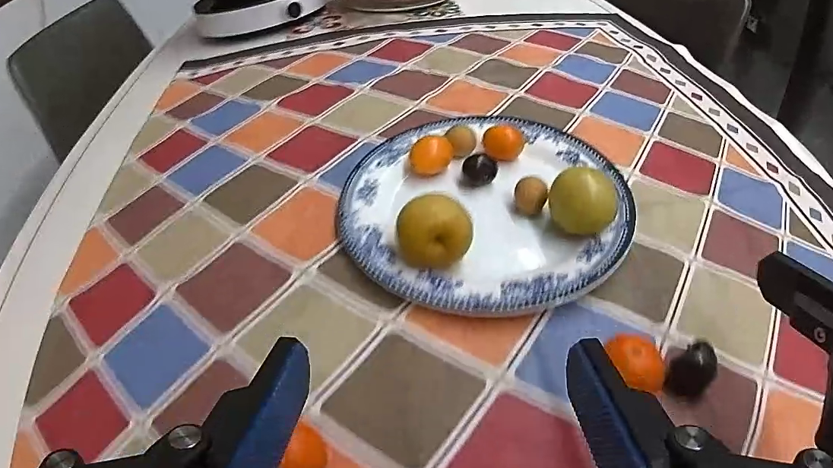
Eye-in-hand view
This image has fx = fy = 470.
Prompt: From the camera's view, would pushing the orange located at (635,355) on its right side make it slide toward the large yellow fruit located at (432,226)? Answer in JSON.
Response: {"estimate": "yes"}

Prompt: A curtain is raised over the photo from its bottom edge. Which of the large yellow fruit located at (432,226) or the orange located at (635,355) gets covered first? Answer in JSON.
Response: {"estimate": "the orange"}

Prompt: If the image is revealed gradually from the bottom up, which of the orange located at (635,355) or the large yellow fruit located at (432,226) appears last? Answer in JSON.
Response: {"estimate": "the large yellow fruit"}

